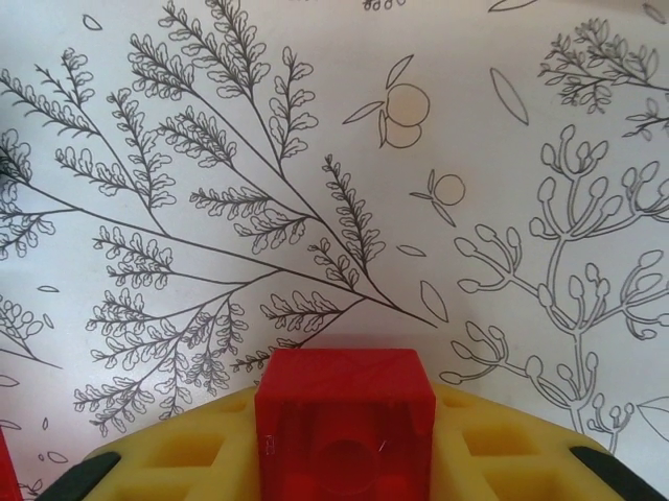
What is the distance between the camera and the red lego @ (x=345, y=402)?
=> Roughly 2.8 in from the viewpoint.
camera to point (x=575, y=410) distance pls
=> Point (x=575, y=410) sits about 3.9 in away.
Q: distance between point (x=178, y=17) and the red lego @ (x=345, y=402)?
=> It comes to 3.3 in.
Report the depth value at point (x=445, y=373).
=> The camera is 3.8 in from point (x=445, y=373).
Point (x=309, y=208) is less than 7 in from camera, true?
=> yes
